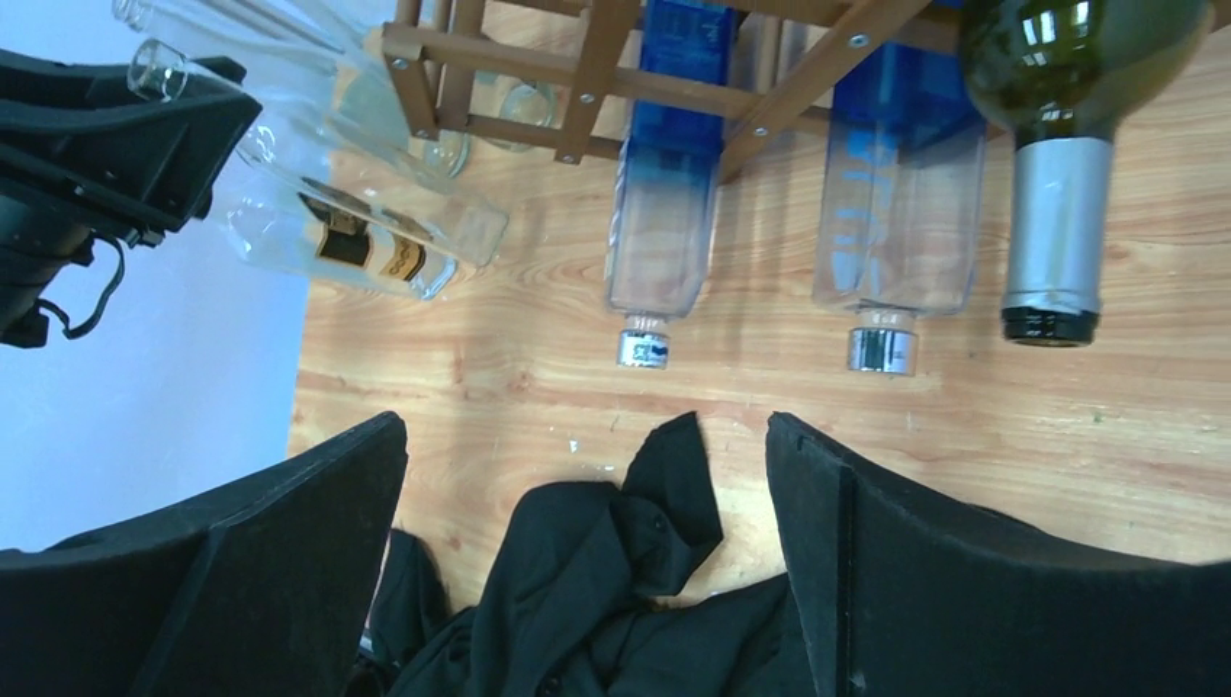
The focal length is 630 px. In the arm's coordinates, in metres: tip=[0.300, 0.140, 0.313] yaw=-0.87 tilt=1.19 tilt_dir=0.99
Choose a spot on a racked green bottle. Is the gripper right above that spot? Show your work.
Racked green bottle: at (1067, 87)
Going straight down, the gripper lands at: (882, 464)
Error right in the picture ≈ 0.109 m
Error up in the picture ≈ 0.116 m
Picture right, in the arm's axes = (cos(yaw), sin(yaw)) = (cos(-0.87), sin(-0.87)) = (0.645, -0.764)
Picture up, in the arm's axes = (-sin(yaw), cos(yaw)) = (0.764, 0.645)
Move = error right * picture right + error up * picture up = 0.109 * (0.645, -0.764) + 0.116 * (0.764, 0.645) = (0.159, -0.008) m
Goal = tip + move = (0.300, 0.140) + (0.159, -0.008) = (0.459, 0.132) m
Distance to move = sqrt(0.159^2 + (-0.008)^2) = 0.159 m
Lined up (within 0.02 m)? 0.159 >= 0.02, so no
